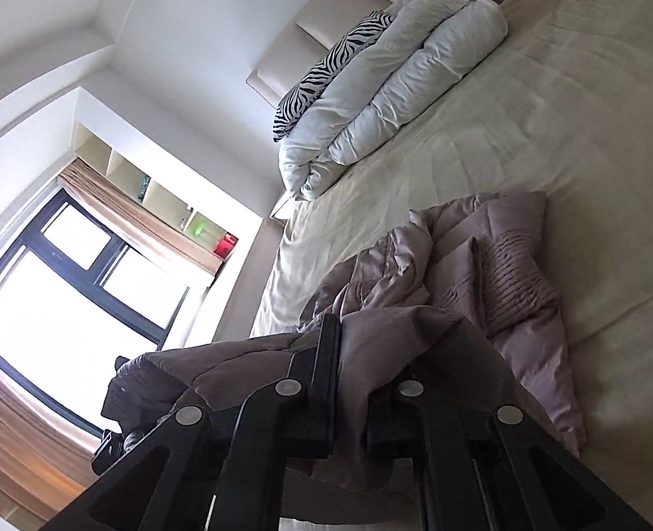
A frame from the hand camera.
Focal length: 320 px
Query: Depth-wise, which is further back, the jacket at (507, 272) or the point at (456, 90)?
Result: point at (456, 90)
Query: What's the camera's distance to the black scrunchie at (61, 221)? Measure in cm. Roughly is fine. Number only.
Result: Not in the image
